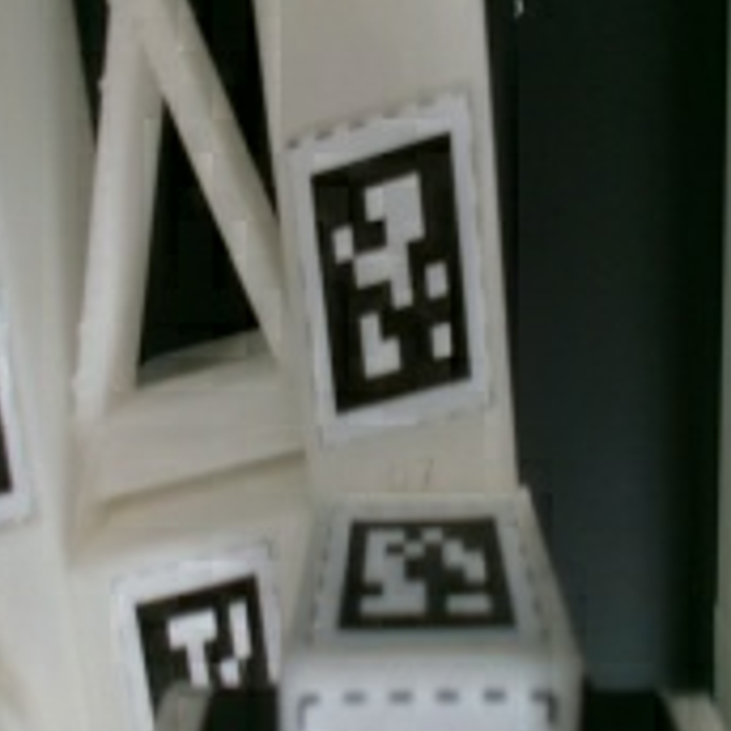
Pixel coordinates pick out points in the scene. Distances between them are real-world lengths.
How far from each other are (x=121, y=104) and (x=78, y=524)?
38mm

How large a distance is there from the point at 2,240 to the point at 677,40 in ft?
0.485

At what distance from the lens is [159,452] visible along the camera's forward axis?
10.9 centimetres

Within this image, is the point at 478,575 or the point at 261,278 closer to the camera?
the point at 478,575

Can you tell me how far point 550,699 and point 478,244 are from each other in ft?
0.132

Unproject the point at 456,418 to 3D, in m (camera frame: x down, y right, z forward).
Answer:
(0.004, 0.013, 0.096)

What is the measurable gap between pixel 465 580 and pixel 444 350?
0.026m

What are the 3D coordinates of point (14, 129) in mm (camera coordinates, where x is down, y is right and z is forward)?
(-20, -52, 103)

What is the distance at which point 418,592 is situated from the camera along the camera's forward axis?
73 millimetres

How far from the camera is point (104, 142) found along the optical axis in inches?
4.02

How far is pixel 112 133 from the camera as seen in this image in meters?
0.102

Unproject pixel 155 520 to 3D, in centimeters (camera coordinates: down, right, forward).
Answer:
(1.4, -3.3, 10.7)

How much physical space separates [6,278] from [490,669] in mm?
79

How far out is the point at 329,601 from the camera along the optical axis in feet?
0.237

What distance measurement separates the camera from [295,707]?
2.56 inches

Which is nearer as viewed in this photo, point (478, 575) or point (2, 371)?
point (478, 575)

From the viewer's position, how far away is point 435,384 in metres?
0.096

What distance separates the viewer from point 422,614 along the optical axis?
0.070 meters

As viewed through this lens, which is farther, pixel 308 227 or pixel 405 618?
pixel 308 227

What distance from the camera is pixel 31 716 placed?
110 mm
